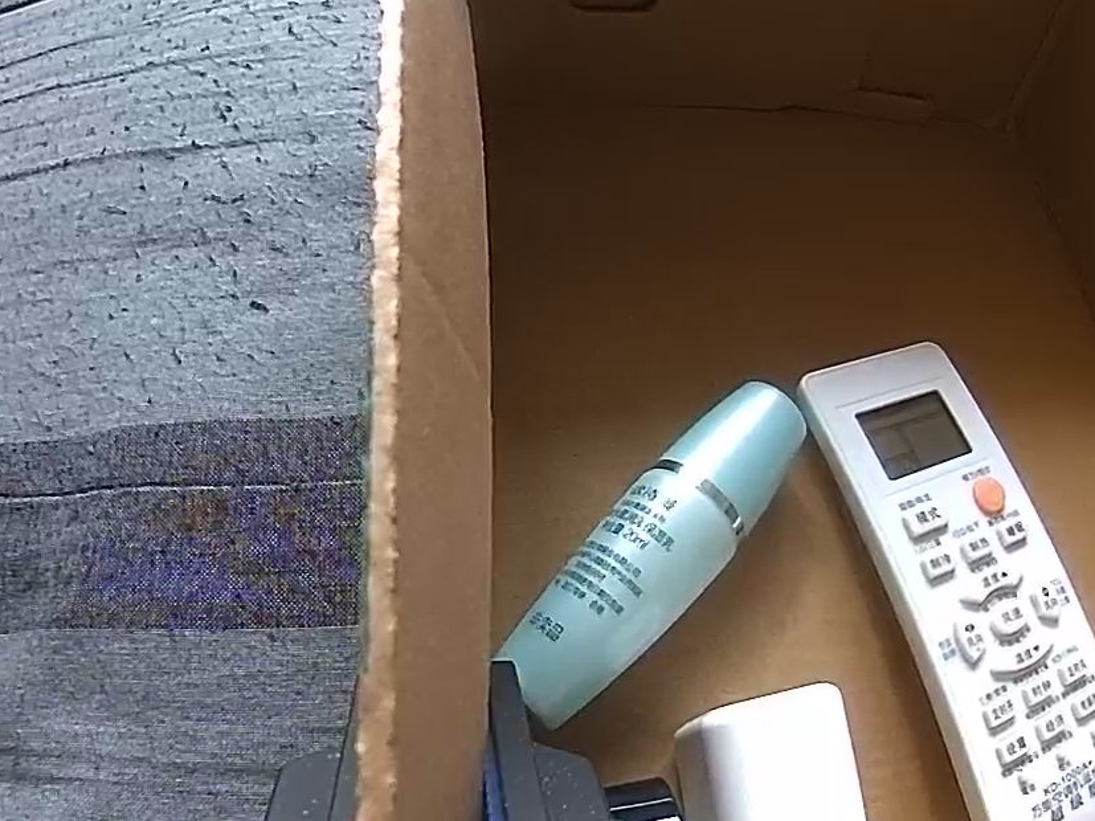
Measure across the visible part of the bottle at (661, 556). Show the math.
Physical size ≈ 2.4 cm
Opposite edges: (610, 511), (701, 591)
Apparent size = √((701 − 610)² + (591 − 511)²) = 121 px
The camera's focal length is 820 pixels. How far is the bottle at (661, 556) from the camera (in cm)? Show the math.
Depth = focal length × physical size / apparent size = 820 × 2.4 / 121 = 16.3 cm
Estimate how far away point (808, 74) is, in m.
0.219
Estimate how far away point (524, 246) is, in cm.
21.5
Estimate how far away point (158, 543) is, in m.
0.190
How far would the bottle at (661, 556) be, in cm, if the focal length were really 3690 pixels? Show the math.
Depth = focal length × physical size / apparent size = 3690 × 2.4 / 121 = 73.2 cm
